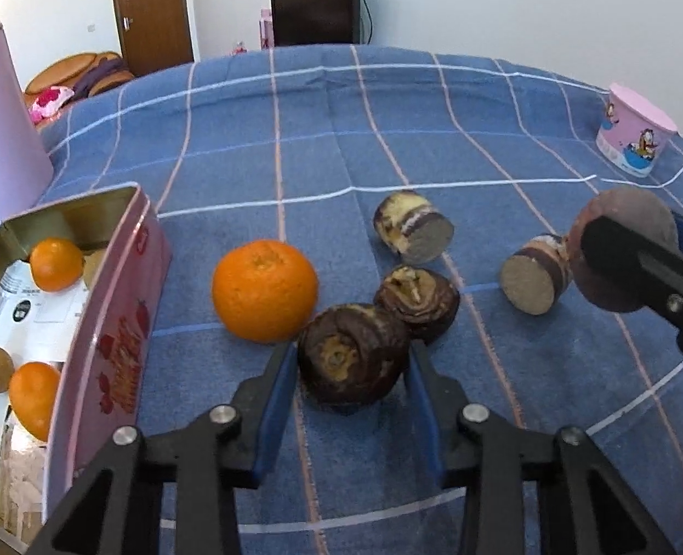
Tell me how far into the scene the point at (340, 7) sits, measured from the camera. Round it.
1.16 m
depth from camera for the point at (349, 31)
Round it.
1.22 m
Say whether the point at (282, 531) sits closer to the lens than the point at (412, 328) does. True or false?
true
